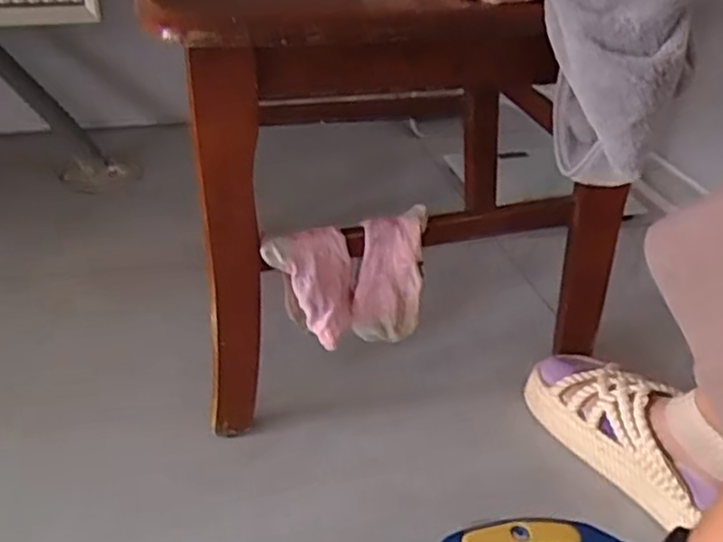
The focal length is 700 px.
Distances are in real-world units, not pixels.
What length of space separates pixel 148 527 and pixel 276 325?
33.0cm

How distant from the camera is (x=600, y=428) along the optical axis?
0.695 m

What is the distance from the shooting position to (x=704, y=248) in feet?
1.826

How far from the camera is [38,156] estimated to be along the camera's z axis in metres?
1.249

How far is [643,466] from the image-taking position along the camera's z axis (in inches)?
25.96

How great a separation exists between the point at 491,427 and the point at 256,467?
0.255 m

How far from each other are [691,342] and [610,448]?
153 millimetres

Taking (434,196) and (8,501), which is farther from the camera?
(434,196)

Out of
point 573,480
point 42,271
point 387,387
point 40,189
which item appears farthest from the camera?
point 40,189

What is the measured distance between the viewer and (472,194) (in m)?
0.989

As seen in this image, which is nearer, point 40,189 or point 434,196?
point 40,189

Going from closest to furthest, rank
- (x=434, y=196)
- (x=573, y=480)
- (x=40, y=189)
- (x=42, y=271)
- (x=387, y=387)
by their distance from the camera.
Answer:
1. (x=573, y=480)
2. (x=387, y=387)
3. (x=42, y=271)
4. (x=40, y=189)
5. (x=434, y=196)

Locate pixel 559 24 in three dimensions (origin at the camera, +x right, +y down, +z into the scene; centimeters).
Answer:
(14.9, -18.5, 52.6)

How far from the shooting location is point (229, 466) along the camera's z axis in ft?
2.263

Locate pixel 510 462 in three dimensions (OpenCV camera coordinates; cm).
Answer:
(15.3, 19.7, 72.1)

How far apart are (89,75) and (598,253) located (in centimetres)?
105.7

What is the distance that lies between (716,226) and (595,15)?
0.186m

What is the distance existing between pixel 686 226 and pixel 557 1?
8.25 inches

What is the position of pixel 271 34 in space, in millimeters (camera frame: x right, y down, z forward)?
(-63, -165, 488)

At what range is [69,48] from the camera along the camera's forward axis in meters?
1.279

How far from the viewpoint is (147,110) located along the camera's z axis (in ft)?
4.790

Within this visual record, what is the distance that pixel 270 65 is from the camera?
502 millimetres
